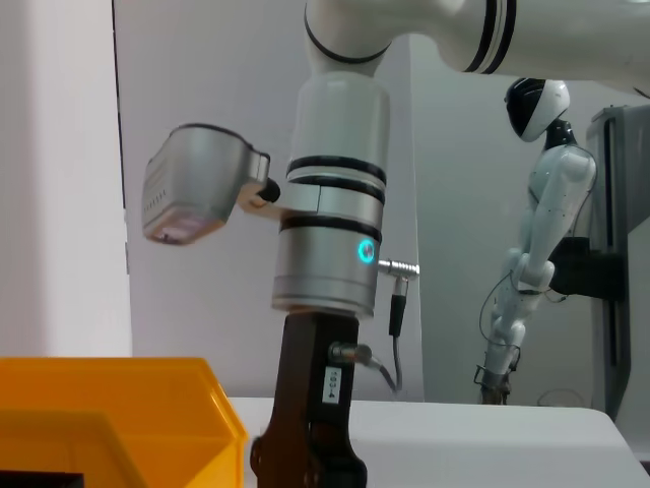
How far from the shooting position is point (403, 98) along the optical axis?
0.789m

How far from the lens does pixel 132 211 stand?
33.84 inches

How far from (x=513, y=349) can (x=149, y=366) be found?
4.917ft

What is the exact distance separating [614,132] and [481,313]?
71.0cm

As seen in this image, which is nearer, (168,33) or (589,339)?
(168,33)

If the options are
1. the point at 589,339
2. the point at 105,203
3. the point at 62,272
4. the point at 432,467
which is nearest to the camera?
the point at 432,467

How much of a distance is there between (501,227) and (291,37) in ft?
5.269

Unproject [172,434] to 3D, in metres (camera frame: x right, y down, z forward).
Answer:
(-0.111, 0.144, 0.476)

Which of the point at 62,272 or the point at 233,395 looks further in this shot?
the point at 233,395

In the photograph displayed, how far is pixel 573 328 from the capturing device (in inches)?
81.22

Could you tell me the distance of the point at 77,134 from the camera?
0.766 meters

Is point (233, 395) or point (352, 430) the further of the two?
point (233, 395)

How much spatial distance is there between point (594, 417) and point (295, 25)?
0.586m

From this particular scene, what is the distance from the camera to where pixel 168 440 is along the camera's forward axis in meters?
0.475

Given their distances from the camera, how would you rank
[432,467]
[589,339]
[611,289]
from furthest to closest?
[589,339] → [611,289] → [432,467]

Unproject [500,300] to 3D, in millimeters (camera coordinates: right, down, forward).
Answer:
(544, 161, 1856)

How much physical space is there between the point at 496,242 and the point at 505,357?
57.0cm

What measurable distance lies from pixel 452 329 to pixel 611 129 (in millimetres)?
863

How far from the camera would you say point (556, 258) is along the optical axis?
190.0 centimetres

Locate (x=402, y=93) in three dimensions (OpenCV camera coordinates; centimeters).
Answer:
(10.8, -19.5, 78.9)

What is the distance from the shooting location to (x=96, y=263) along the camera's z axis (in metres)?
0.797

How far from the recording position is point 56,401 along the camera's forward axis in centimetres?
49.2

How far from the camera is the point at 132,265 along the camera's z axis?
0.863m
